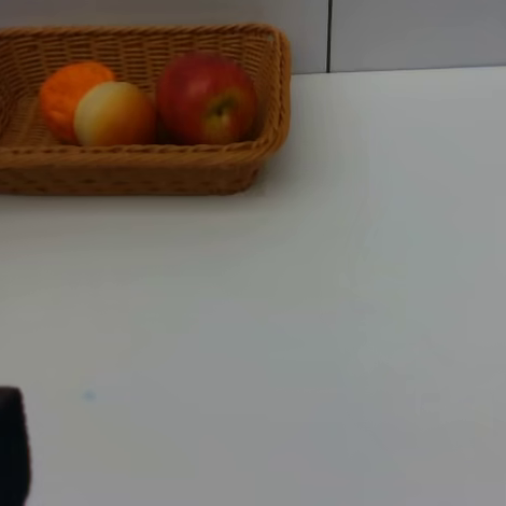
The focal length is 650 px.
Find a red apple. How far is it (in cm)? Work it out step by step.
Location: (207, 99)
Edge pixels: (157, 97), (256, 97)
Size in the image = 256 - 157 = 99 px
Actual size ≈ 8.3 cm
Depth = focal length * actual size / size in the image = 650 * 8.3 / 99 = 54.5 cm
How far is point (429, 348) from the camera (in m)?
0.45
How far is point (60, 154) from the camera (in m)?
0.50
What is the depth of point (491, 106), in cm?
63.8
